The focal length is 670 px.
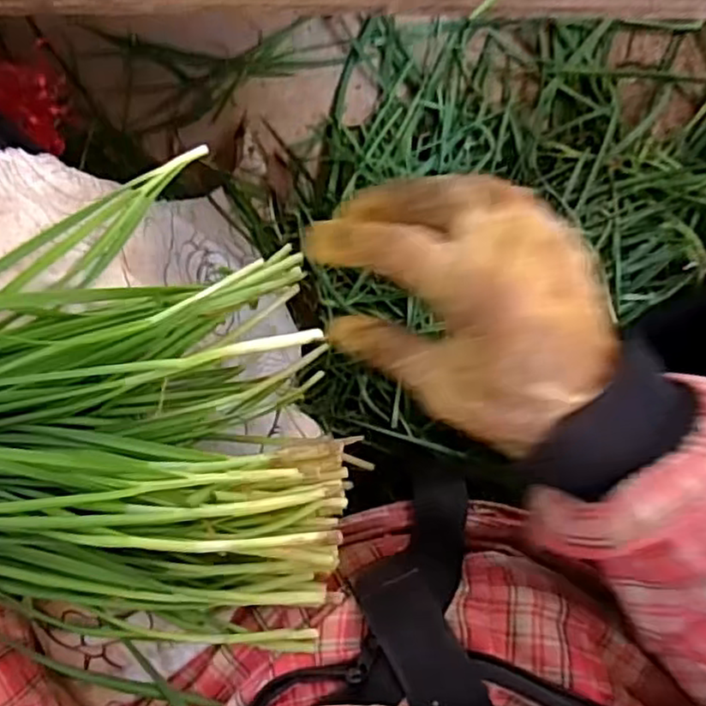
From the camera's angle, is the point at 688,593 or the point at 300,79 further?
the point at 300,79

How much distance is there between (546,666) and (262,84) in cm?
61.3

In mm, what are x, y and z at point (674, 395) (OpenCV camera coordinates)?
(116, 20, 288)

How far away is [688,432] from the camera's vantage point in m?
0.272

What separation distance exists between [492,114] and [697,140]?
18.5 centimetres

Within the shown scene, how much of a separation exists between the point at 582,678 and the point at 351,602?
0.338 feet

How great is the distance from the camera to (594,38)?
0.751 m

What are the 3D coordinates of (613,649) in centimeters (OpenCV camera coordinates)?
(11.7, 14.3, 33.2)

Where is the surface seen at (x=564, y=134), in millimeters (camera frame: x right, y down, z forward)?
(187, -201, 740)

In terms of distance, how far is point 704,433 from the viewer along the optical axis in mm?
271

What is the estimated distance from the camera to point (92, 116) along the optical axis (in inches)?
27.69

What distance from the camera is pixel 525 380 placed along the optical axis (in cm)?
26.0

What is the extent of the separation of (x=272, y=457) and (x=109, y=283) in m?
0.133

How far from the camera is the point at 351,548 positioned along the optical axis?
1.135 feet

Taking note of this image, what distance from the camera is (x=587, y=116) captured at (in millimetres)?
739

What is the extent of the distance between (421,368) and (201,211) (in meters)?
0.406

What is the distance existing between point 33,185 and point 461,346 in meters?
0.223

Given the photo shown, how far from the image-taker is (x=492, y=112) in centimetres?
73.0

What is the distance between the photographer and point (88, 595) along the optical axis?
275 millimetres
